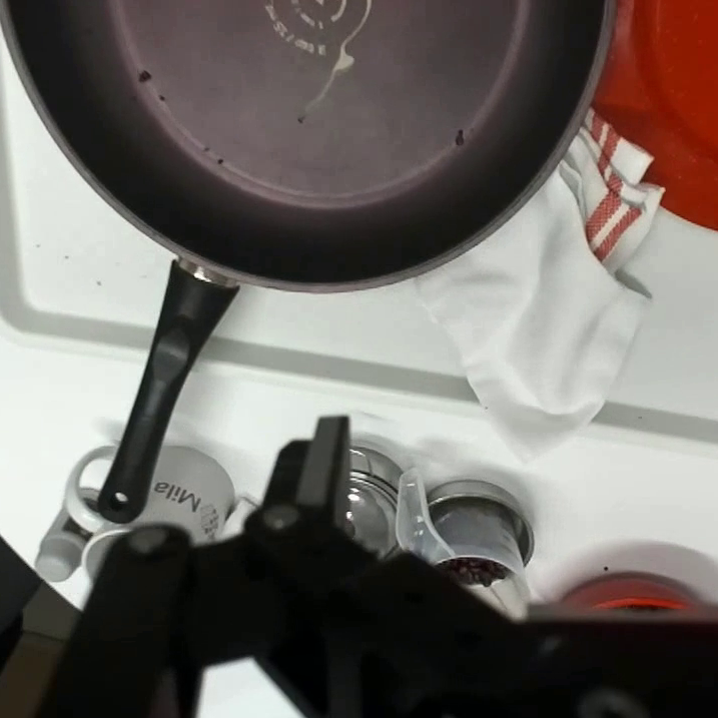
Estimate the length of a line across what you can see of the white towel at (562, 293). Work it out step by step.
Actual span ~ 17.0 cm
Edges: (469, 383), (660, 200)
Span in pixels = sqrt((660 - 469)**2 + (383 - 200)**2) = 265 px
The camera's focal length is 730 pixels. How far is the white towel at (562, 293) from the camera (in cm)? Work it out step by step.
Distance = focal length * actual span / span in pixels = 730 * 17.0 / 265 = 46.8 cm
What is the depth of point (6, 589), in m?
1.06
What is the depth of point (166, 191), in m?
0.44
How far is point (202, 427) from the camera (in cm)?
56.9
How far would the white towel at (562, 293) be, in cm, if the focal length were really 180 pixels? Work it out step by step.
Distance = focal length * actual span / span in pixels = 180 * 17.0 / 265 = 11.5 cm
